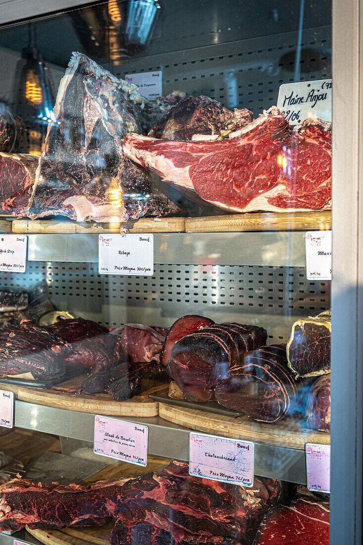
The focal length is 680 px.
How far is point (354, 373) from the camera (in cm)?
72.7
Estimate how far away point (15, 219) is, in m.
1.10
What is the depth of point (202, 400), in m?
0.94
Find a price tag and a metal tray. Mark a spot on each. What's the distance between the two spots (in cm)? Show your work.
Price tag: pixel (221, 459), depth ≈ 88.2 cm
Metal tray: pixel (194, 405), depth ≈ 93.4 cm
Difference in the image plane ≈ 6.8 cm
Depth difference = 93.4 - 88.2 = 5.2 cm
Straight-line distance = sqrt(difference in the image plane^2 + depth difference^2) = sqrt(6.8^2 + 5.2^2) = 8.6 cm
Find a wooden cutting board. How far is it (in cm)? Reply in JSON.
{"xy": [101, 227], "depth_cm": 101.6}
